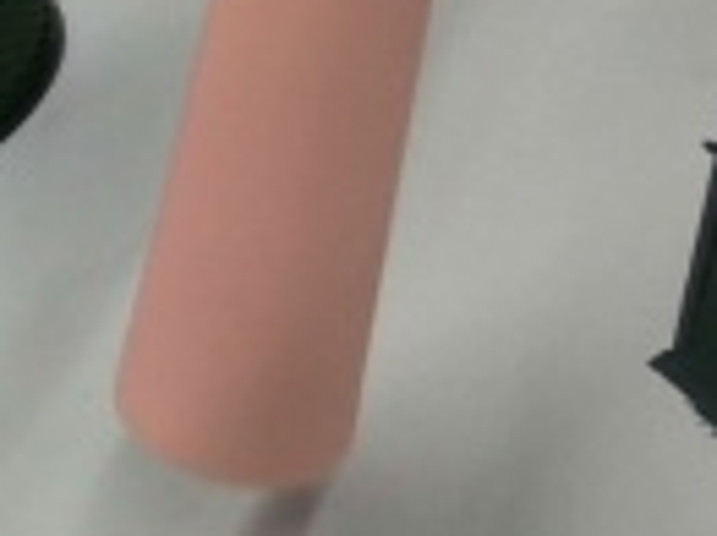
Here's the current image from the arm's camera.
Operator: Please tell me the depth of the spot at pixel column 484, row 24 as seen from the camera. No need to be exact.
Robot: Roughly 24 cm
Operator: The spot at pixel column 385, row 522 — depth? No need to be exact.
Robot: Roughly 17 cm
Operator: Of the two, the spot at pixel column 588, row 216 and the spot at pixel column 155, row 41, which is closest to the camera?
Robot: The spot at pixel column 588, row 216
Operator: Give the depth of the spot at pixel column 692, row 128 relative to the camera. No need to be exact.
Robot: Roughly 21 cm
